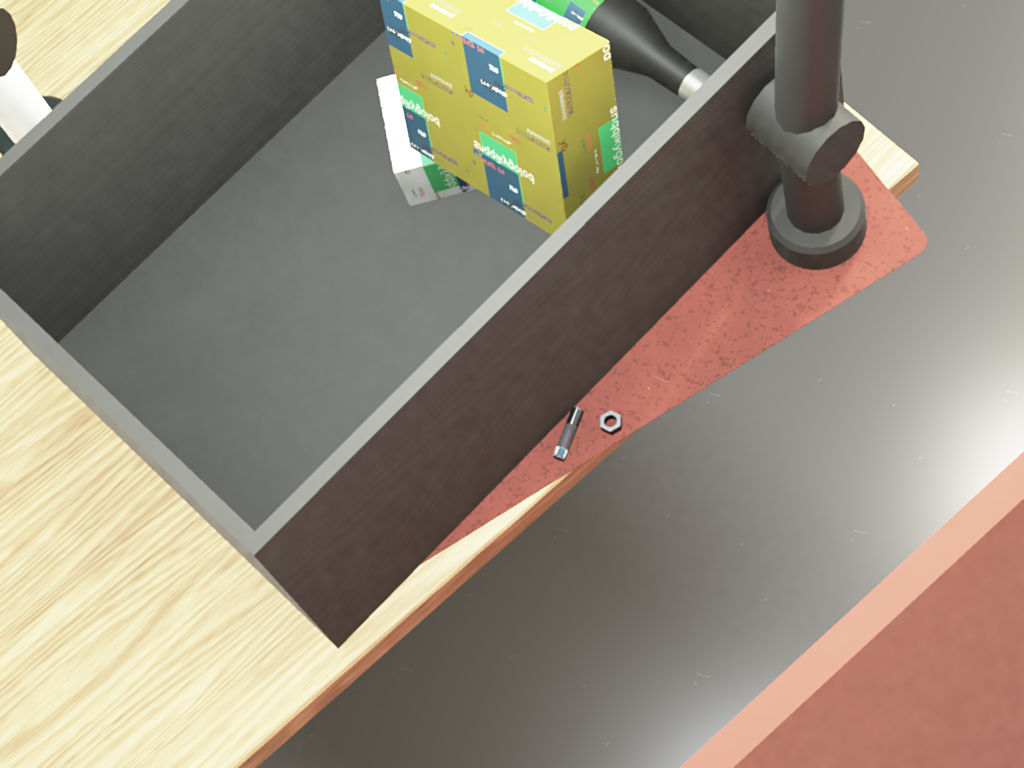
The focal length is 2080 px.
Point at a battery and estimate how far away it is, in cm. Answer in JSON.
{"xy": [568, 434], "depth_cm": 165.6}
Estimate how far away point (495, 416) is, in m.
1.579
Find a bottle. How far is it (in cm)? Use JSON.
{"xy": [633, 41], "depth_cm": 174.5}
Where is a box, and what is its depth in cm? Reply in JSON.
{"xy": [507, 100], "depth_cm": 154.6}
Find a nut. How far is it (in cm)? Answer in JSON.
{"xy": [608, 417], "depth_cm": 166.1}
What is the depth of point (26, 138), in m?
1.618
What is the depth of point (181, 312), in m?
1.781
